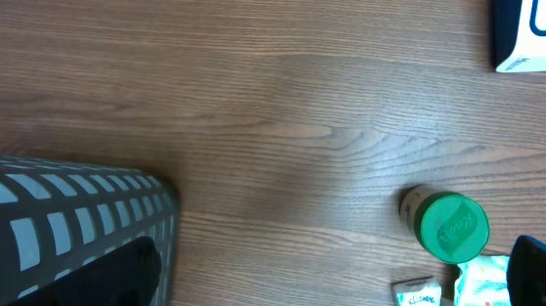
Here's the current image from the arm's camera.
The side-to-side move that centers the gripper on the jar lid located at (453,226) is 13.1 centimetres to the right.
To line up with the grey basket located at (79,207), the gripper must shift left.
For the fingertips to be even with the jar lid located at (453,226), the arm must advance 16.2 centimetres.
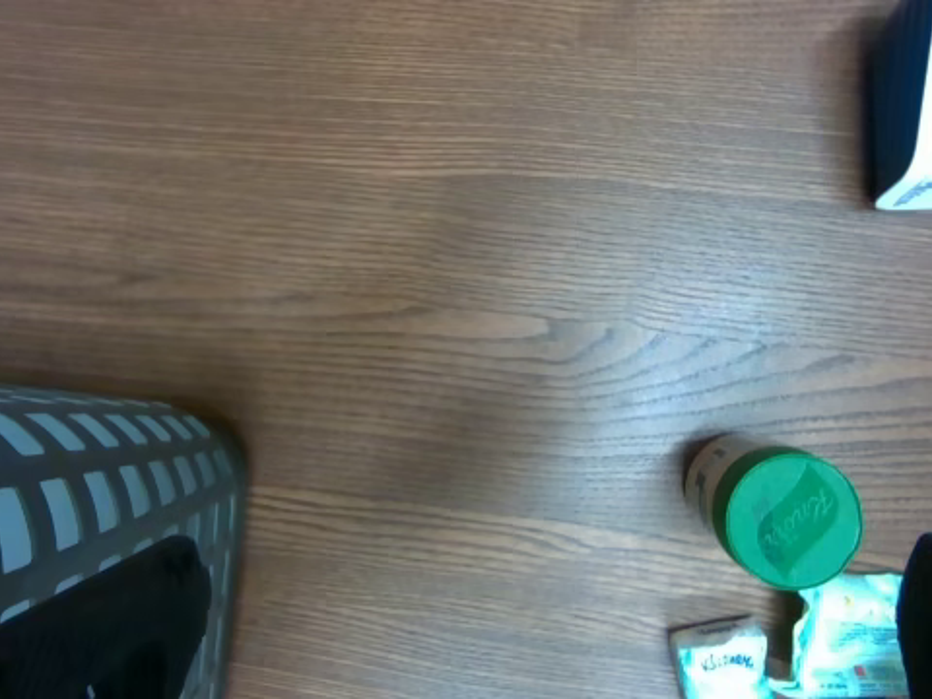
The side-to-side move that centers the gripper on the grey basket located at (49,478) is 14.9 centimetres to the left.
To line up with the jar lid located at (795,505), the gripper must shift right.
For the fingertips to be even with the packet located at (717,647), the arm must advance 17.3 centimetres.
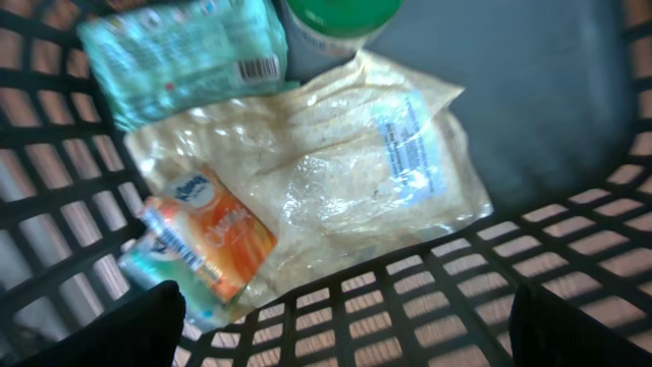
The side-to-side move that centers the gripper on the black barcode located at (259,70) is 4.4 centimetres to the left.
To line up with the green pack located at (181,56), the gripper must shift left.
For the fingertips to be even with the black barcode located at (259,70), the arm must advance 15.5 centimetres.
